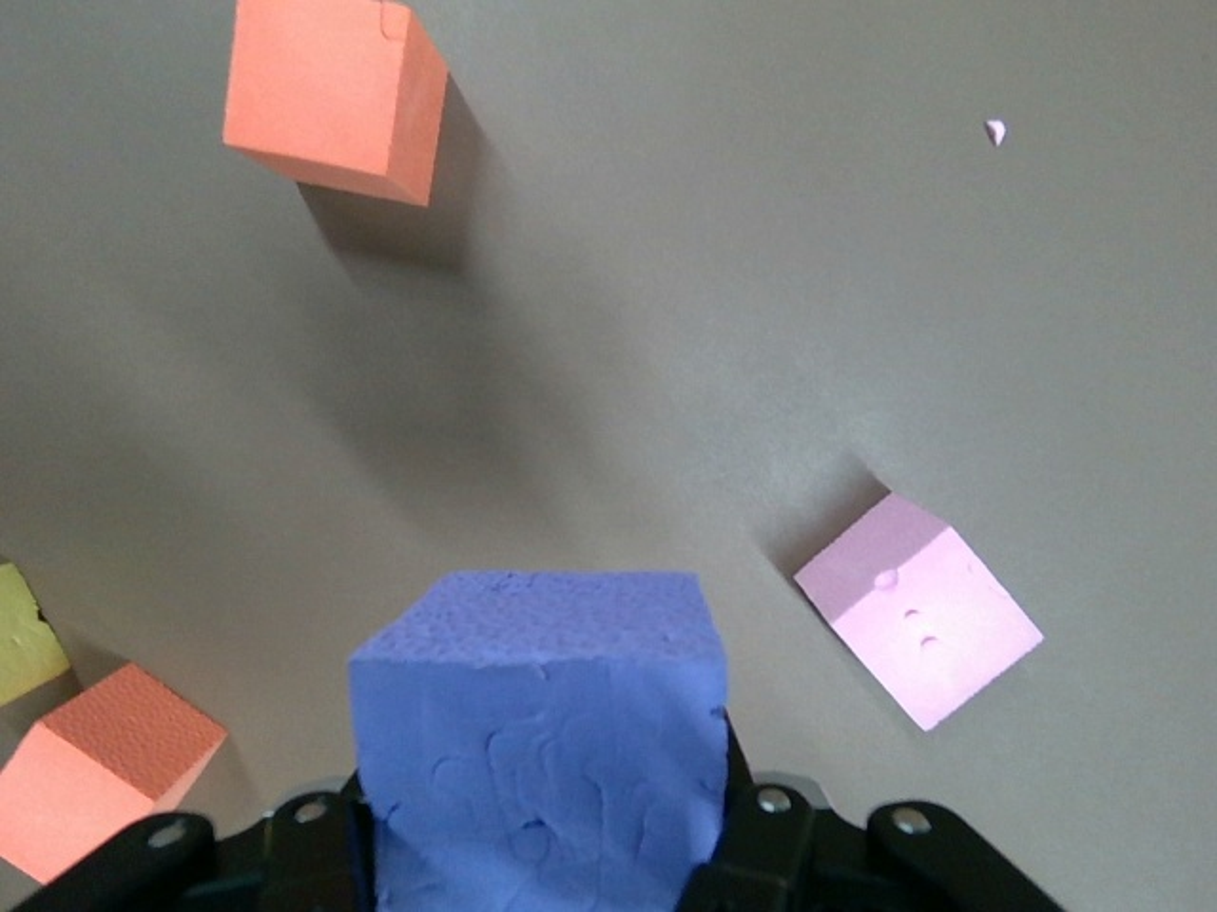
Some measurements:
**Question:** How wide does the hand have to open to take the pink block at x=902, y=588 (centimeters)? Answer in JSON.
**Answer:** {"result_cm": 8.3}

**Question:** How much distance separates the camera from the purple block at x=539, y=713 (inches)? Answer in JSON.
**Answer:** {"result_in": 4.6}

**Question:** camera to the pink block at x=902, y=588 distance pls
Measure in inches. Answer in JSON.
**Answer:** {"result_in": 11.1}

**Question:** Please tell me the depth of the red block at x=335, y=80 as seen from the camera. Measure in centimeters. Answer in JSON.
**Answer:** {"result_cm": 26.3}

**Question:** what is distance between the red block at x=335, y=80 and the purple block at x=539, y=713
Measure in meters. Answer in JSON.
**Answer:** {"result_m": 0.246}

